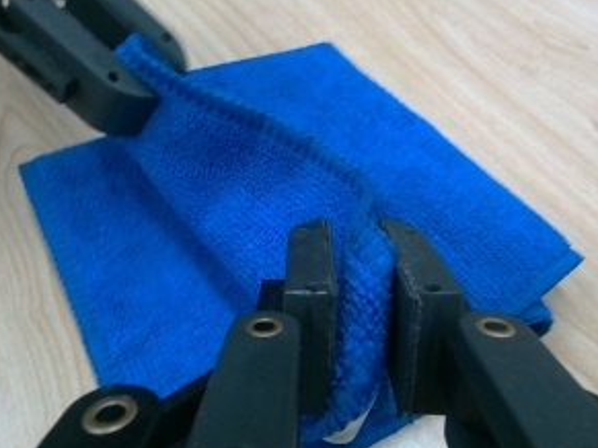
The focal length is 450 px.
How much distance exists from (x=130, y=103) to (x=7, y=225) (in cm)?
8.5

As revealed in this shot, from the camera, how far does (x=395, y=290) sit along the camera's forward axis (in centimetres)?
8.5

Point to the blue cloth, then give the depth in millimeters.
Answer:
(272, 177), 119 millimeters

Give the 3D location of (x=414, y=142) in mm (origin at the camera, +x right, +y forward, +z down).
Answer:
(45, 174, -32)

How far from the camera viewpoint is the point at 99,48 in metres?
0.122

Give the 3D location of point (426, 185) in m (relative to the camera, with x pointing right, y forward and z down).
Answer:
(0.046, 0.159, -0.014)

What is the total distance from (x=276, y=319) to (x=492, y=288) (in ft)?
0.239

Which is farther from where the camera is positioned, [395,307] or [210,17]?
[210,17]

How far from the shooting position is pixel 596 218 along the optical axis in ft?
0.579

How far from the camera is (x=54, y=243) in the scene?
0.157m

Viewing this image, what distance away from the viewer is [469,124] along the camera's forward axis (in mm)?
210

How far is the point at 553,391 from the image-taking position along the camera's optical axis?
53 mm

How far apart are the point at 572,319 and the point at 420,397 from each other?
0.105 metres

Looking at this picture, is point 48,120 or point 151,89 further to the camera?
point 48,120

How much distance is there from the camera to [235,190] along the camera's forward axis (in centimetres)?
12.5

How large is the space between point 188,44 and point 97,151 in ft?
0.325

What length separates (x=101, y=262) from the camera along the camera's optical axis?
0.151 metres

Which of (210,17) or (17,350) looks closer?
(17,350)
